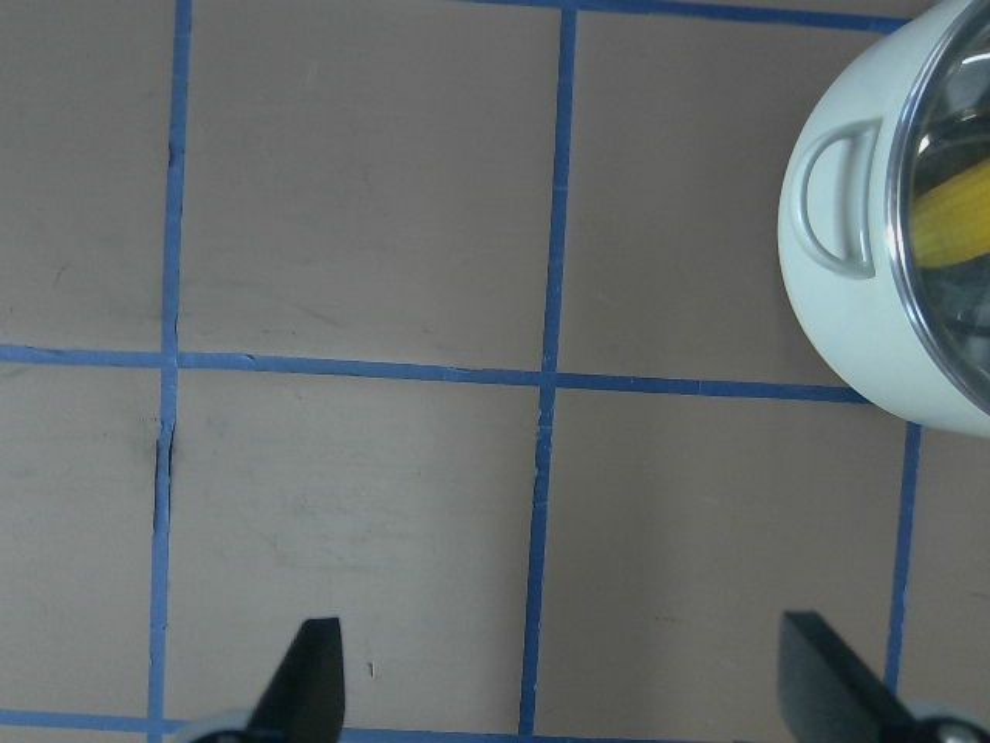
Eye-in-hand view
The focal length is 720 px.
Check the distance from my fingertips to the lid. Measure in metres. -> ~0.350 m
